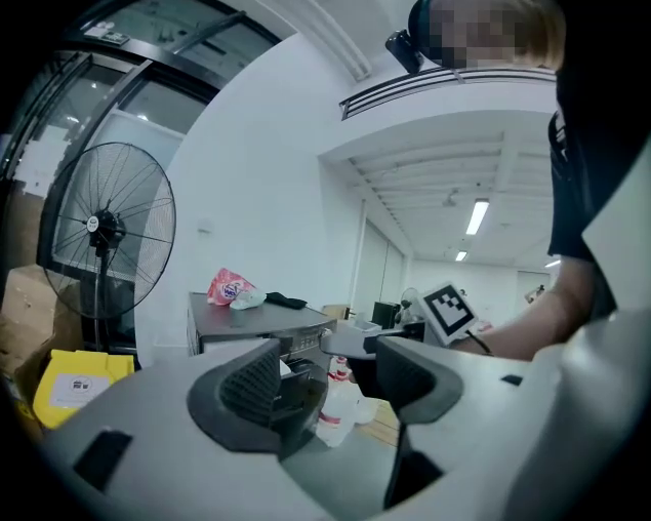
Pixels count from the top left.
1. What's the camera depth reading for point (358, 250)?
2.38 m
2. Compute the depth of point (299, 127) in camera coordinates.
1.39 m
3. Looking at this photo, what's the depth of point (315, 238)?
1.70 m
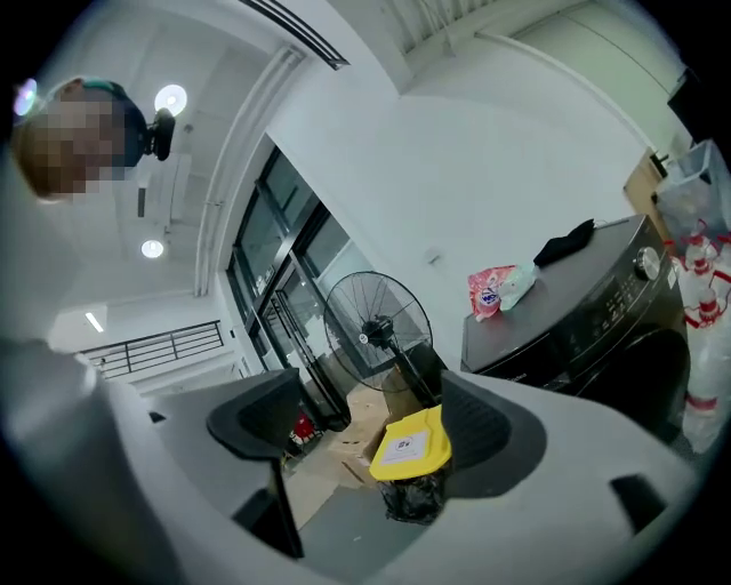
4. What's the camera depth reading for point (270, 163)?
2.84 m
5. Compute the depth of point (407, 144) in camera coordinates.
1.05 m
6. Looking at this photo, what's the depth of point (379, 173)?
1.19 m
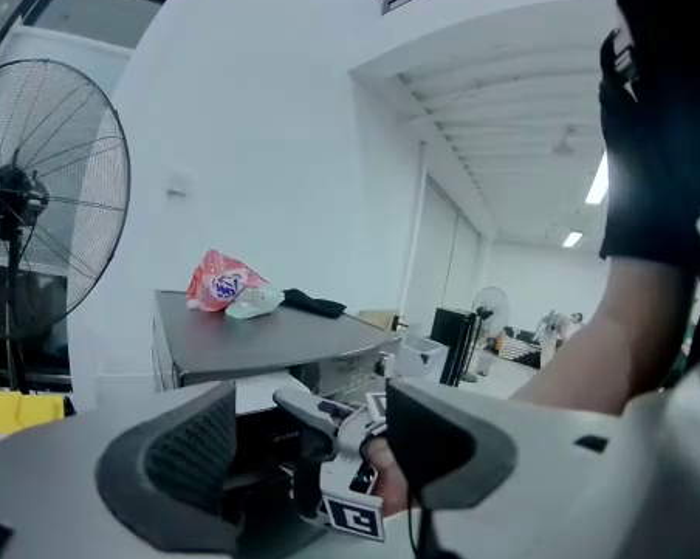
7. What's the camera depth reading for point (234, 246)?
1.02 m
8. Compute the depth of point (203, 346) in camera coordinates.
0.35 m
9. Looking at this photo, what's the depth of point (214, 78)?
0.74 m
